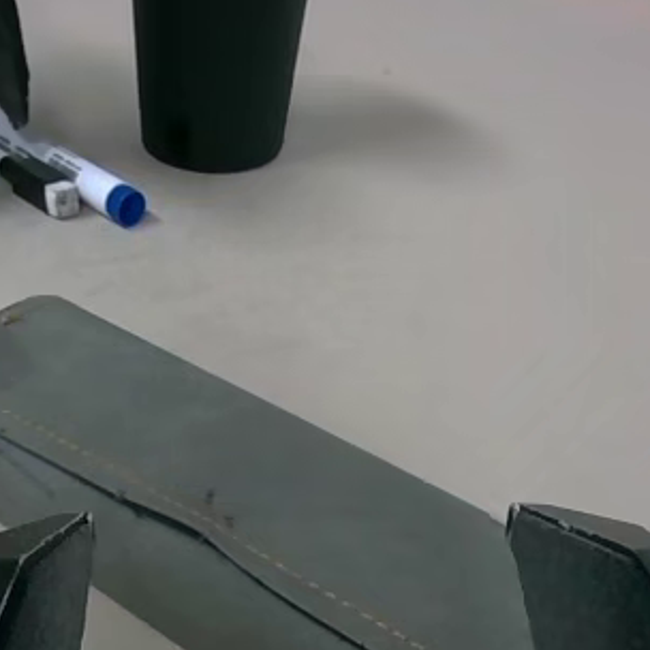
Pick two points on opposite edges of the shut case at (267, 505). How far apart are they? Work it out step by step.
Actual size ≈ 5.5 cm
Edge pixels: (173, 641), (320, 430)
Apparent size = sqrt((320 - 173)^2 + (641 - 430)^2) = 257 px
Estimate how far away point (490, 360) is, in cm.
24.2
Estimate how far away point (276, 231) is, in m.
0.289
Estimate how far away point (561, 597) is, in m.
0.090
